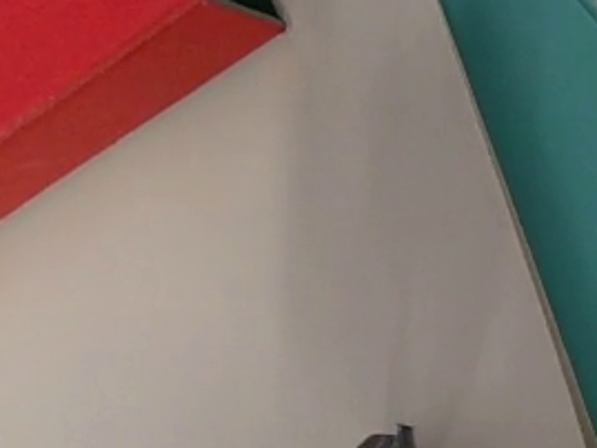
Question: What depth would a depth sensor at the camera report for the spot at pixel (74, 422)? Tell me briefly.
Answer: Estimated at 7.2 in.

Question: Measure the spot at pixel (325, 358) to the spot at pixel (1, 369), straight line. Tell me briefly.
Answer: I'd say 2.6 in.

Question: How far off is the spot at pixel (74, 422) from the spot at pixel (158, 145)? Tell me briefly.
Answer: Approximately 2.1 in.

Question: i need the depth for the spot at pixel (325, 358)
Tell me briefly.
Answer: The depth is 6.2 in.

